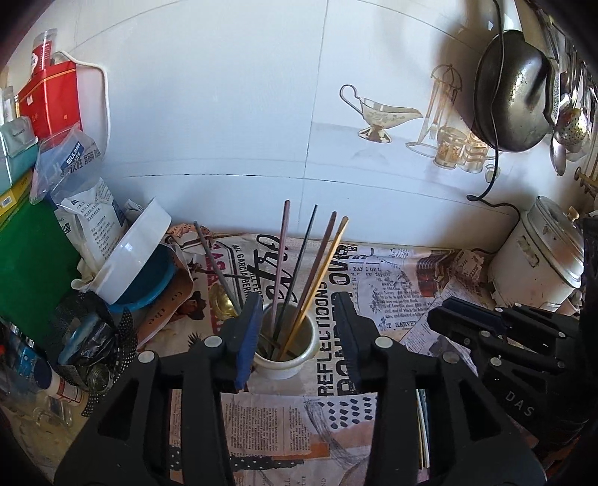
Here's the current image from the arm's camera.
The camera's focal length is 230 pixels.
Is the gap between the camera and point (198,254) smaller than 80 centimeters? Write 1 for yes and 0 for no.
1
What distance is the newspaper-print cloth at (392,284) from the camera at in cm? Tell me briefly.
Estimated at 43.4 centimeters.
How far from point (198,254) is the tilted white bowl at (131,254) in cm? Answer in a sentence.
The distance is about 16.8 centimeters.
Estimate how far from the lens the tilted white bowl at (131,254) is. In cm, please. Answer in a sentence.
I'd estimate 23.2 centimeters.
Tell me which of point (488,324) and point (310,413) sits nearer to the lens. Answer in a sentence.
The closer one is point (488,324).
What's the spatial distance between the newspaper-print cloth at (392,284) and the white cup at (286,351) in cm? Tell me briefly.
Looks like 26.5 centimeters.
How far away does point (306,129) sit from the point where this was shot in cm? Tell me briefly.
About 29.9 centimeters from the camera.
